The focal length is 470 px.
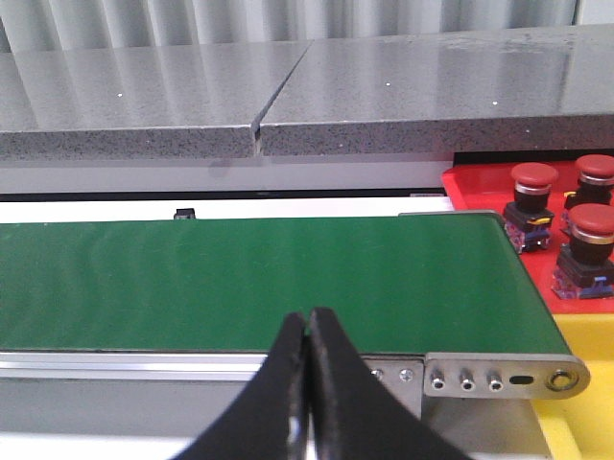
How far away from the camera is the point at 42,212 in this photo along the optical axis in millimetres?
587

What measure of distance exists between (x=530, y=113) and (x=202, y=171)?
37.1 centimetres

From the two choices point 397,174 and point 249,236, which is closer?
point 249,236

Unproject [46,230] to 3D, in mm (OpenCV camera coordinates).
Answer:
(-212, 9, 392)

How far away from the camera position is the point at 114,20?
1.12 metres

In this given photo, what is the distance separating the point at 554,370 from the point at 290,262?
0.17 meters

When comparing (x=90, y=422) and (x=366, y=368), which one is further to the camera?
(x=90, y=422)

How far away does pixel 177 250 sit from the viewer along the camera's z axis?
351 mm

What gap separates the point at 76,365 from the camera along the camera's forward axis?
0.883 feet

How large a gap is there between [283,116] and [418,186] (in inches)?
6.99

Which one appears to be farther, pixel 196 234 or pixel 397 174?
pixel 397 174

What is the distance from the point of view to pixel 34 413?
11.46 inches

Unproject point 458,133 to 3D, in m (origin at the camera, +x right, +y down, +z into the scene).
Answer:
(0.164, -0.091, 0.504)

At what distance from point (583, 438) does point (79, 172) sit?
572mm

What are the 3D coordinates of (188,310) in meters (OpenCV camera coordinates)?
(-0.071, 0.056, 0.290)

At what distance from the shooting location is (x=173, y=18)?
1.10 m

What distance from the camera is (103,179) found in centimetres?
59.3

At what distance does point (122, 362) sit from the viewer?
26.5 centimetres

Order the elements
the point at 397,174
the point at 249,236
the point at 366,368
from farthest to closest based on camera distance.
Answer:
the point at 397,174 > the point at 249,236 > the point at 366,368

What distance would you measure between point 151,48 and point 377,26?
0.51 meters

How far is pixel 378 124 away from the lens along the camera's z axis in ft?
1.67

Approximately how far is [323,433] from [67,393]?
0.26 metres

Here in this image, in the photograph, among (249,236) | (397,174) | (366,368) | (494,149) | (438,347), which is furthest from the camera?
(397,174)
